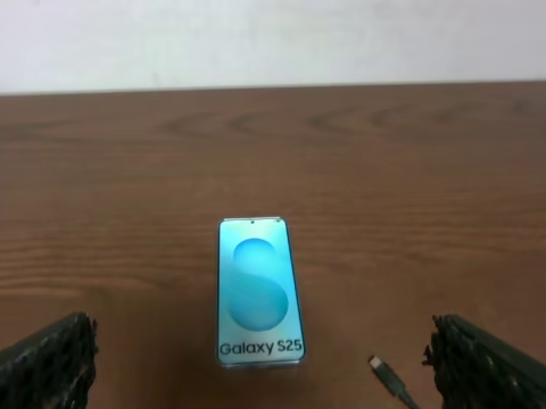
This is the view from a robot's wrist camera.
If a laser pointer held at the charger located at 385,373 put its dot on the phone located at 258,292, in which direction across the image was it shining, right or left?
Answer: left
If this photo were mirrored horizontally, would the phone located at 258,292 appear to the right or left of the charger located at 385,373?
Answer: right
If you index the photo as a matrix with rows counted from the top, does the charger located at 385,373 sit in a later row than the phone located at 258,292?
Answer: yes
